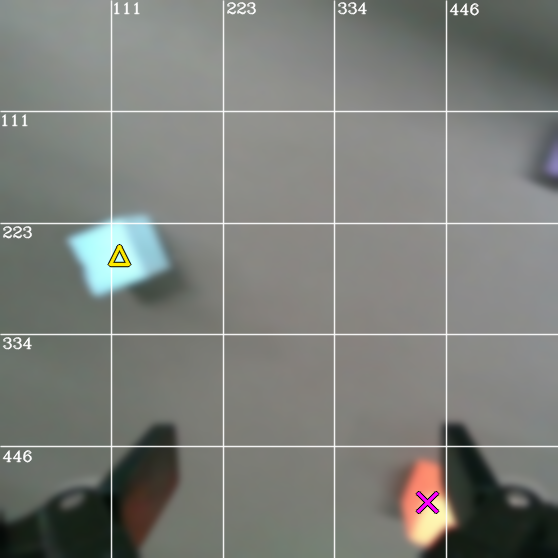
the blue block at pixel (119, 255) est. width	0.08 metres.
